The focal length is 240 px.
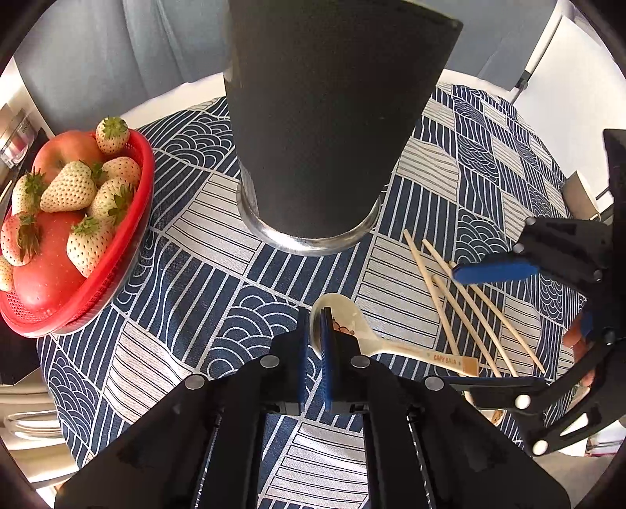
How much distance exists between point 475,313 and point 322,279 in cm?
13.6

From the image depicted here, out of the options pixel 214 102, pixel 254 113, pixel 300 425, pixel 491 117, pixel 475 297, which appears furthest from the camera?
pixel 491 117

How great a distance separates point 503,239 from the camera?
197 millimetres

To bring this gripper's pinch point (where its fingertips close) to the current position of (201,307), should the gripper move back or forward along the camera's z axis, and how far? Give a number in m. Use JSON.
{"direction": "forward", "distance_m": 0.019}

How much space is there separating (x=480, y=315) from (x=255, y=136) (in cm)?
21.0

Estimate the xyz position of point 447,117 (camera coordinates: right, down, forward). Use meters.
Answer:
(0.204, -0.207, 0.278)

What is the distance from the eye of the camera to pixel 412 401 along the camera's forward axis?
62 millimetres

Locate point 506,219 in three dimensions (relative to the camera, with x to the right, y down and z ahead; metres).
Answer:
(0.229, -0.041, 0.215)

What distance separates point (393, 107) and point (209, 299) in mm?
154

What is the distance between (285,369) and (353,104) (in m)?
0.095

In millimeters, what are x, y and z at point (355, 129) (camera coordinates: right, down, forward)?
(16, -47, 82)

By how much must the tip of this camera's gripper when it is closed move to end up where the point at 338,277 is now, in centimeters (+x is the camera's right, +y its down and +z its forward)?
(1.9, -1.9, 3.9)

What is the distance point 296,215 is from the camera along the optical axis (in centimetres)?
14.2

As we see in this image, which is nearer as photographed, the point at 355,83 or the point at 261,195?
the point at 355,83

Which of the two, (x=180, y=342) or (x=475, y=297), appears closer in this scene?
(x=180, y=342)

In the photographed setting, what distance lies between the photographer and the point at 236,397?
6.1 cm

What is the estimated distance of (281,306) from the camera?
157 millimetres

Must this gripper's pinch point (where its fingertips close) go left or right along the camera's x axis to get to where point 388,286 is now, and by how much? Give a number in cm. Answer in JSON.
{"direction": "right", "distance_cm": 5.6}

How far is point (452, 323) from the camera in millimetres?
163

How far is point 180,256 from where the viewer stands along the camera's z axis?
0.159m

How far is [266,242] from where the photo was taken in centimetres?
17.3

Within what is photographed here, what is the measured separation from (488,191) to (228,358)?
31.5 centimetres

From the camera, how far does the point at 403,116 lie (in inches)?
3.22

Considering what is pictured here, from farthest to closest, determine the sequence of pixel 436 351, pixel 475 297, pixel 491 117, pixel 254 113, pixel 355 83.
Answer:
pixel 491 117 > pixel 475 297 > pixel 436 351 > pixel 254 113 > pixel 355 83

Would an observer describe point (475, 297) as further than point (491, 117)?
No

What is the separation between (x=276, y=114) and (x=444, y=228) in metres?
0.181

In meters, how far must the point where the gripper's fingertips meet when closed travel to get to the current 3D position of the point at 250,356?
0.051
